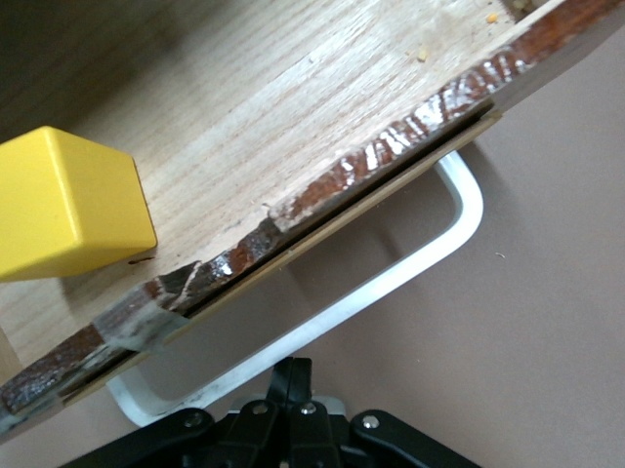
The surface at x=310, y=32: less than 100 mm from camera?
Nope.
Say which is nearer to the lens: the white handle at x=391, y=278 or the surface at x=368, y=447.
The surface at x=368, y=447.
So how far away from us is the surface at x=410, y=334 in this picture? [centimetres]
28.1 cm.
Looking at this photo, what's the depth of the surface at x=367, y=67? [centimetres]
16.9 cm.
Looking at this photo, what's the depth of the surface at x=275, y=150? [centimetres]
17.7 cm.
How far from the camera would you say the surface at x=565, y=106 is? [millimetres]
265 mm.
